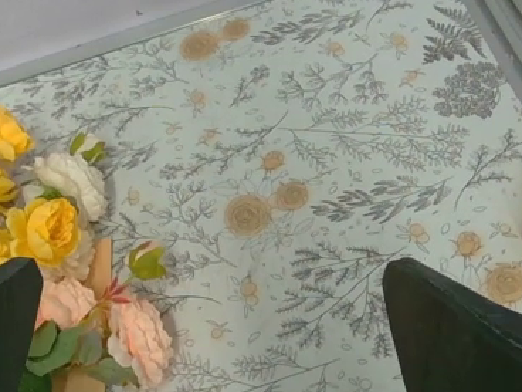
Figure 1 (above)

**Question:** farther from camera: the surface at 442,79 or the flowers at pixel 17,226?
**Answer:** surface at 442,79

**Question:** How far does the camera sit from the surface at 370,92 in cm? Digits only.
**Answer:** 55.7

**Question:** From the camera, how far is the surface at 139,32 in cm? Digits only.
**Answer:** 64.5

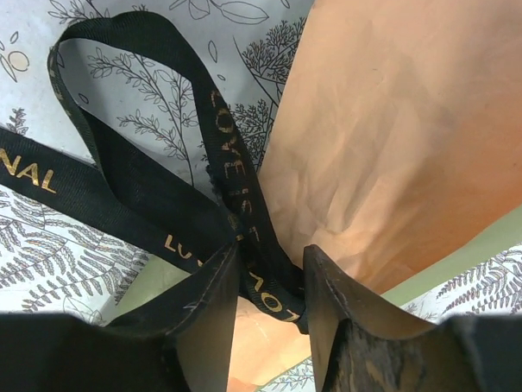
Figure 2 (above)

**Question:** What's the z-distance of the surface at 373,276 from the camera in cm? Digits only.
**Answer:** 15.2

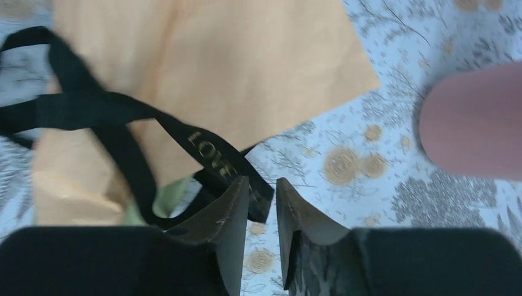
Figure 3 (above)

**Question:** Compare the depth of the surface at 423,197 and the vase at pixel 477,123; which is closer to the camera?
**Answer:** vase at pixel 477,123

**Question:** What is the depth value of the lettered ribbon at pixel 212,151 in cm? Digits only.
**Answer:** 21.5

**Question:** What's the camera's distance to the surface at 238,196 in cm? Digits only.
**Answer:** 11.3

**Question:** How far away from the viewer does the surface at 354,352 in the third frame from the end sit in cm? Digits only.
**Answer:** 45.1

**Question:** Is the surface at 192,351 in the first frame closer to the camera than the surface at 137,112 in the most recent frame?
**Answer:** nope

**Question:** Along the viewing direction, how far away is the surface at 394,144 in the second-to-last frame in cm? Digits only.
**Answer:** 13.4

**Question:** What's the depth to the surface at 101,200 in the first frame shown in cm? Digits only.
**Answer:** 50.6

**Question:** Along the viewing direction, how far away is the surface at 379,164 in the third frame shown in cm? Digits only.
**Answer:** 31.7

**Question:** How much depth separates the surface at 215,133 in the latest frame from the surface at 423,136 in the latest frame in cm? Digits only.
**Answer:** 8.5

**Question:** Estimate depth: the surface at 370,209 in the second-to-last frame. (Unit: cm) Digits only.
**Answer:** 14.3

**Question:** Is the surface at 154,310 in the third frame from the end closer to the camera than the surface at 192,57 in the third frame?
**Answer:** nope

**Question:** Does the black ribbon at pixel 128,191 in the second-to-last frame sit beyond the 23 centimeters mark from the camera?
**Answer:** nope

